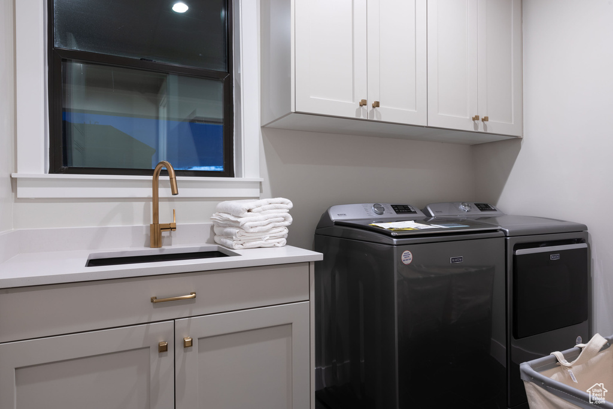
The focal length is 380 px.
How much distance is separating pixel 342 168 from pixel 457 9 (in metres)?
1.02

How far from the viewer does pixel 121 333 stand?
110 centimetres

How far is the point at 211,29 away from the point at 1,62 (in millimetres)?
928

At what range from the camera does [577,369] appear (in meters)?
1.19

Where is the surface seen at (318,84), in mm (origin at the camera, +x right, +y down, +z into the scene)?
(52, -515, 1609)

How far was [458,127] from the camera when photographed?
198 centimetres

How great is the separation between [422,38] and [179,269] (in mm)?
1576

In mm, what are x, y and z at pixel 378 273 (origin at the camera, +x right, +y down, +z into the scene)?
(287, 276, 1496)

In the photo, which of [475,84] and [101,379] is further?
[475,84]

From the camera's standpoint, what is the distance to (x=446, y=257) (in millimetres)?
1522

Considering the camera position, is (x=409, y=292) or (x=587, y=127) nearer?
(x=409, y=292)

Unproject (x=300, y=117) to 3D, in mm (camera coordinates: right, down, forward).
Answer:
(-28, -386, 1663)

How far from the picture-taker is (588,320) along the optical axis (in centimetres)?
197

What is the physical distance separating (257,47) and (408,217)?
1.18 meters

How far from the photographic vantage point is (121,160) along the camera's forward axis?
1.73 metres

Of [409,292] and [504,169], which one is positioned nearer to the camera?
[409,292]

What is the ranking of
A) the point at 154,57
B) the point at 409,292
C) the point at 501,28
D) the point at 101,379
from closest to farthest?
the point at 101,379 < the point at 409,292 < the point at 154,57 < the point at 501,28

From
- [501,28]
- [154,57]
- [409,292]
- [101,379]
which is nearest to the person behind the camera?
[101,379]

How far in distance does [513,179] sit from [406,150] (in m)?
0.69

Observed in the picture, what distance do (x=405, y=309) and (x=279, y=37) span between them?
1.27 metres

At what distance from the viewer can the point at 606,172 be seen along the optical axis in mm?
1874

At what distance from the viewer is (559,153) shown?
6.79 ft

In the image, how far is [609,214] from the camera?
6.16 feet
